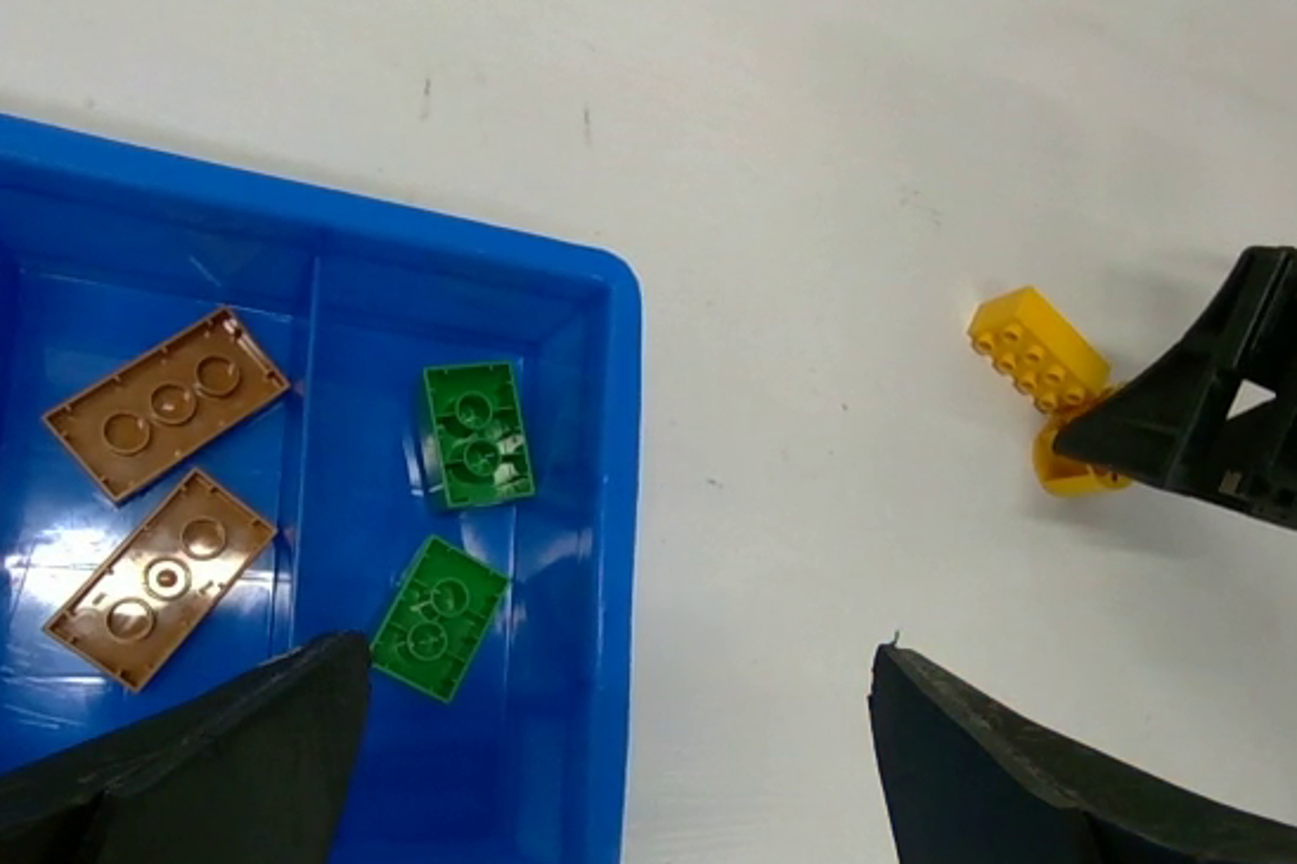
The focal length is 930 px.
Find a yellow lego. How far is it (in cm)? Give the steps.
Pixel: (1021, 334)
Edges: (988, 302), (1087, 401)
Span in pixels = sqrt((1087 - 988)^2 + (401 - 302)^2) = 140 px
Real span ≈ 6.8 cm
Distance from the camera = focal length * real span / span in pixels = 930 * 6.8 / 140 = 45.2 cm
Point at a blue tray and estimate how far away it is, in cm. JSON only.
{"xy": [53, 252], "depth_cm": 26.1}
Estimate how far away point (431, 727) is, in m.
0.32
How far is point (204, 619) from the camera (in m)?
0.29
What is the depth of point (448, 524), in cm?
32.8
